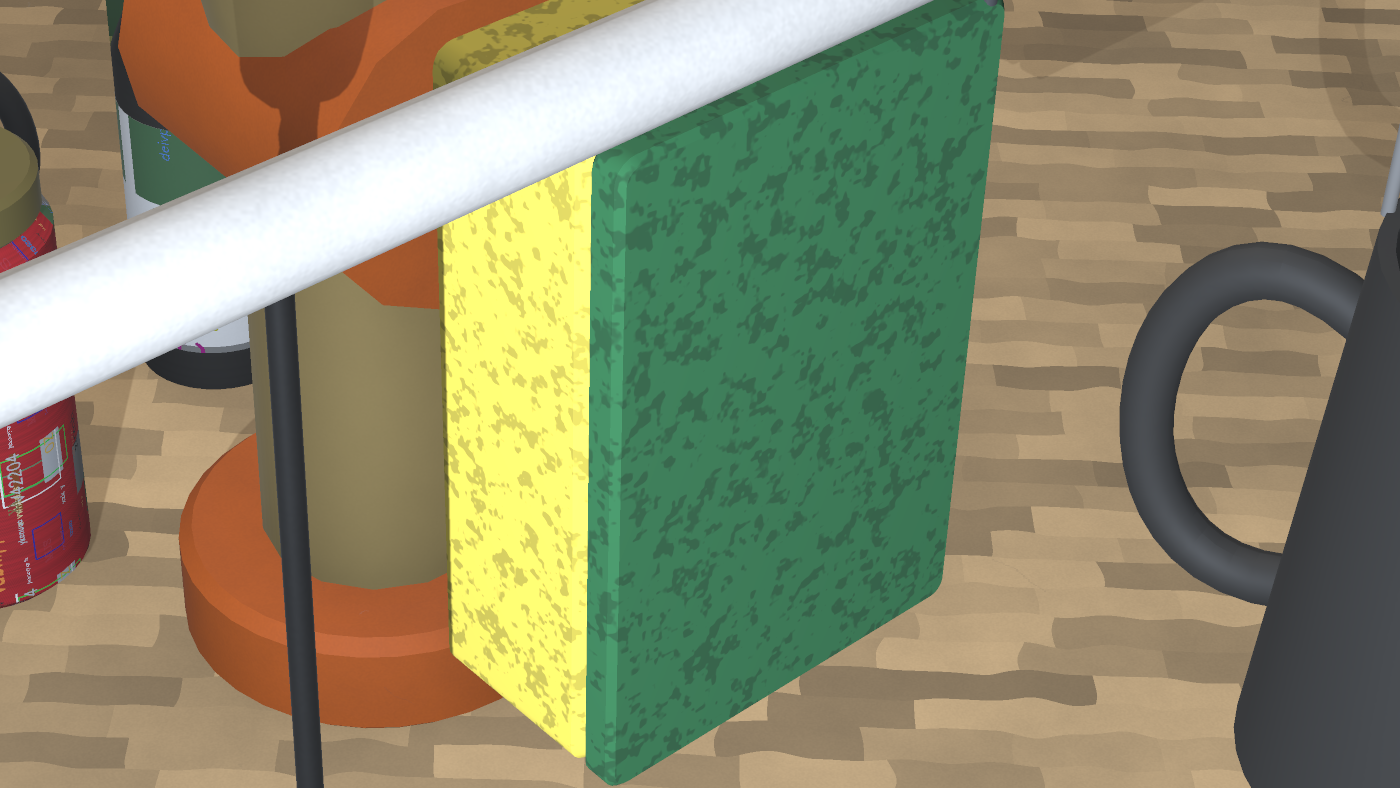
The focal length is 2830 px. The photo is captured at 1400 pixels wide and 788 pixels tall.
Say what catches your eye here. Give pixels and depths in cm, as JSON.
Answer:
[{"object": "sponge", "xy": [712, 383], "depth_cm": 35.3}]

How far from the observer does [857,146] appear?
350 mm

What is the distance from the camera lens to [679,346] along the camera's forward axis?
13.57 inches

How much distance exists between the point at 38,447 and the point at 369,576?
105 mm

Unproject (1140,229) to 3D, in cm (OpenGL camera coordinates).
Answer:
(16.2, 6.1, -104.1)

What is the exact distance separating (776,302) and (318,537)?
0.467 meters

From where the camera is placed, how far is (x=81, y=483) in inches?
33.54

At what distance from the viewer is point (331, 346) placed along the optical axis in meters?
0.762

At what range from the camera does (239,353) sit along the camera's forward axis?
93.6 centimetres

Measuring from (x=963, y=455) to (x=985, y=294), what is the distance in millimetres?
94

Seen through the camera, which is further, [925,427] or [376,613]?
[376,613]

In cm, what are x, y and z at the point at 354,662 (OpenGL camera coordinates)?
(-9.7, -7.5, -79.5)

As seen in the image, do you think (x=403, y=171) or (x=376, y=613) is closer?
(x=403, y=171)

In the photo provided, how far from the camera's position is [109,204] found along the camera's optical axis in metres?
1.029

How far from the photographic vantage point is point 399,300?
72.9 cm

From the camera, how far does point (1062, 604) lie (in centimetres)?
87.1

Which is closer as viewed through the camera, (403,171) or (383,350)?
(403,171)
